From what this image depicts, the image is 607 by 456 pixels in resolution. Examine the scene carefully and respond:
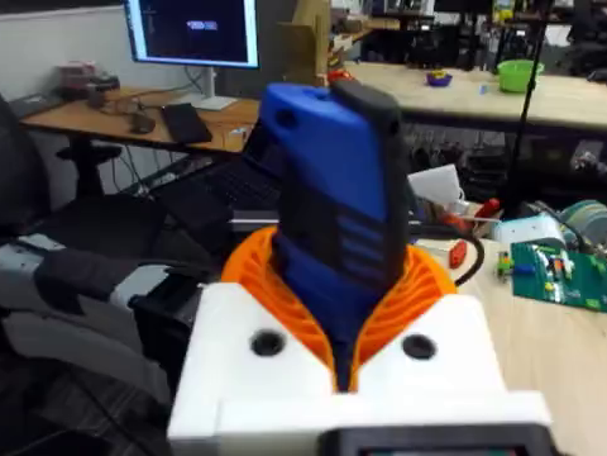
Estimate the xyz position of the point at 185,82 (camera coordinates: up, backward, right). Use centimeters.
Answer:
(94.6, -304.5, -76.6)

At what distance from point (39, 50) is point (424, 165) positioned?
2.081 m

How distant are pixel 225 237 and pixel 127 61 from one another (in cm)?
218.2

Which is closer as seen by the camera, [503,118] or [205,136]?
[205,136]

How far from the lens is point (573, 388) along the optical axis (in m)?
0.548

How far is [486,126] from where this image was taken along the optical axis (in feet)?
6.606

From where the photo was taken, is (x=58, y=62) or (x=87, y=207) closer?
(x=87, y=207)

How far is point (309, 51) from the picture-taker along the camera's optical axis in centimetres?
221.2

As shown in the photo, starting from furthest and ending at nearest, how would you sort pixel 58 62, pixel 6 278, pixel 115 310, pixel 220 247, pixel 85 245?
1. pixel 58 62
2. pixel 85 245
3. pixel 220 247
4. pixel 6 278
5. pixel 115 310

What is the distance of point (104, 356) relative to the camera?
0.444m

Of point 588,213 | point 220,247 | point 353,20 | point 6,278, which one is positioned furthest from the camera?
point 353,20

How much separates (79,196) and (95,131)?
358 mm

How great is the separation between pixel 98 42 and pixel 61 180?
770 millimetres

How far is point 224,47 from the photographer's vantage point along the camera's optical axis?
6.038 ft

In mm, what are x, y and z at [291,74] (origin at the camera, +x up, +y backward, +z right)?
(770, -2309, -58)

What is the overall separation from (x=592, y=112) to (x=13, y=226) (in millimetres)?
2268

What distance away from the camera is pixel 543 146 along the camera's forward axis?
8.484ft

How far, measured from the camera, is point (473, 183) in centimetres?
262.7

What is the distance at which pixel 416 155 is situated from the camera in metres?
2.739

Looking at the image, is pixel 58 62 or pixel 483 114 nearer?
pixel 483 114

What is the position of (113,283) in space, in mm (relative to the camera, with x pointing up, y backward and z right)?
(-48, -414, -165)

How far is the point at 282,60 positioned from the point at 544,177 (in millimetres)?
1395

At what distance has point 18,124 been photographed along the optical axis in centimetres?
176.6
